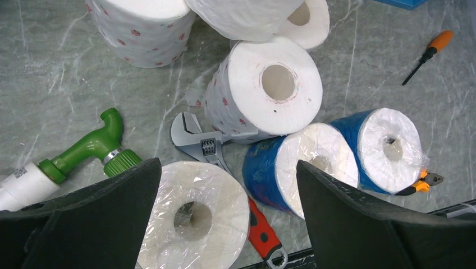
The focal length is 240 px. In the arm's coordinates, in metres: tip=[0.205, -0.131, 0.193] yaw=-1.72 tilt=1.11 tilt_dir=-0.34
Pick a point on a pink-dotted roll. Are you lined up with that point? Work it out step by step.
Pink-dotted roll: pixel (144, 27)
Spot straight below the gripper: (198, 169)
Gap right in the picture ≈ -0.058 m
Gap up in the picture ≈ 0.133 m
Picture right, in the arm's axes = (cos(yaw), sin(yaw)) = (cos(-1.72), sin(-1.72)) = (-0.149, -0.989)
Picture up, in the arm's axes = (-sin(yaw), cos(yaw)) = (0.989, -0.149)
Move = gap right × picture right + gap up × picture up = -0.058 × (-0.149, -0.989) + 0.133 × (0.989, -0.149) = (0.140, 0.038) m
Goal = tip + move = (0.205, -0.131) + (0.140, 0.038) = (0.345, -0.093) m
Distance to move = √(0.140² + 0.038²) = 0.145 m
Lined up (within 0.02 m)? 0.145 ≥ 0.02, so no
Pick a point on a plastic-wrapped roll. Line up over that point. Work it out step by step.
Plastic-wrapped roll: pixel (379, 131)
Spot straight below the gripper: (198, 169)
Gap right in the picture ≈ 0.226 m
Gap up in the picture ≈ 0.053 m
Picture right, in the arm's axes = (cos(yaw), sin(yaw)) = (cos(-1.72), sin(-1.72)) = (-0.149, -0.989)
Picture up, in the arm's axes = (-sin(yaw), cos(yaw)) = (0.989, -0.149)
Move = gap right × picture right + gap up × picture up = 0.226 × (-0.149, -0.989) + 0.053 × (0.989, -0.149) = (0.019, -0.231) m
Goal = tip + move = (0.205, -0.131) + (0.019, -0.231) = (0.224, -0.362) m
Distance to move = √(0.019² + (-0.231)²) = 0.232 m
Already lined up (within 0.02 m)? 0.232 ≥ 0.02, so no
